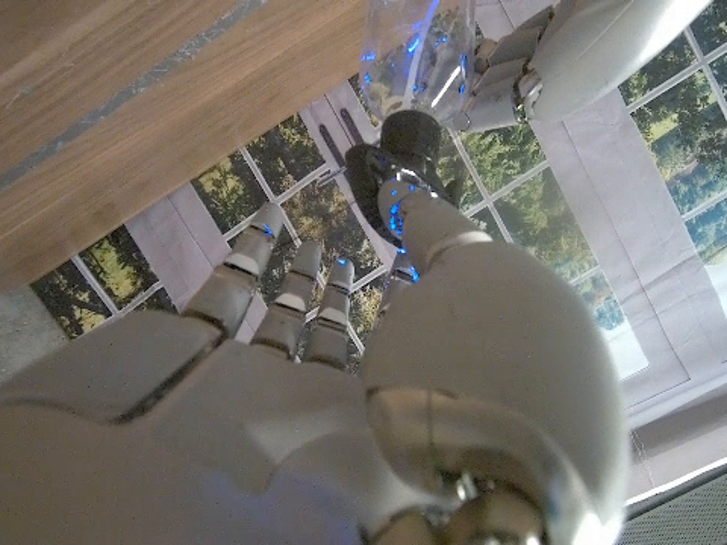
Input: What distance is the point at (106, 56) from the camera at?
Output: About 31 cm.
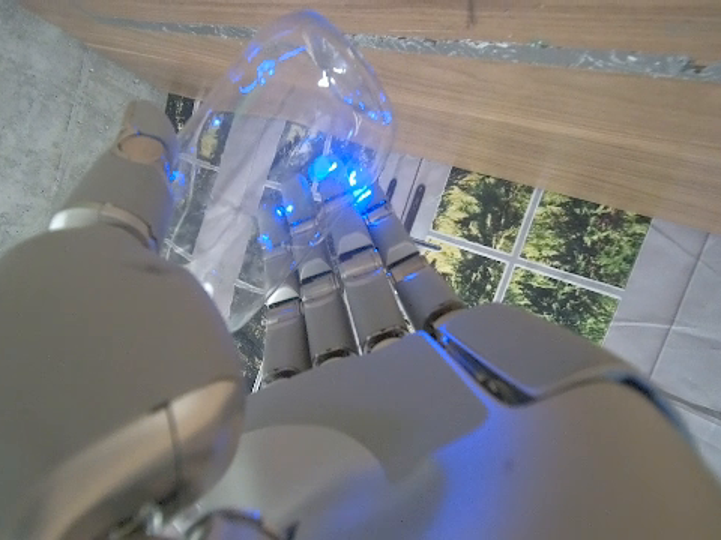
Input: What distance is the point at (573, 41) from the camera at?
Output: About 20 cm.
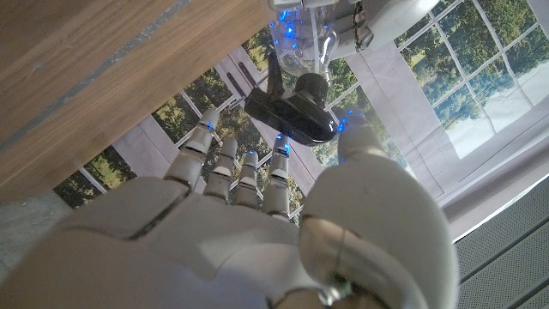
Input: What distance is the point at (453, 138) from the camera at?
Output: About 62 cm.
